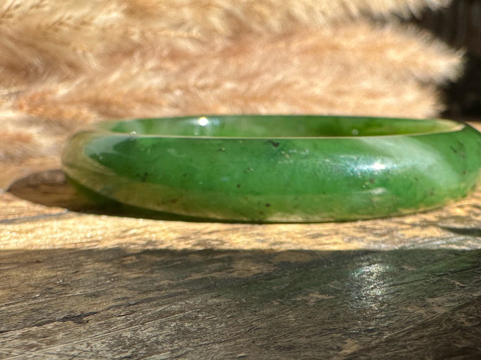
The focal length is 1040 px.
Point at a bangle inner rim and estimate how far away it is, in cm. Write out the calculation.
Position in the image: (278, 126)
Endpoints: (96, 126), (462, 126)
Size in the image = 462 − 96 = 366 px
True size ≈ 6.9 cm
Depth = focal length × true size / size in the image = 1040 × 6.9 / 366 = 19.6 cm
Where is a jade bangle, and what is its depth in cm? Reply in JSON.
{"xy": [279, 165], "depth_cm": 15.3}
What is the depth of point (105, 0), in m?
0.191
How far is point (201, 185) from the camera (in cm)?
15.3
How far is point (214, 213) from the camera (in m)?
0.155
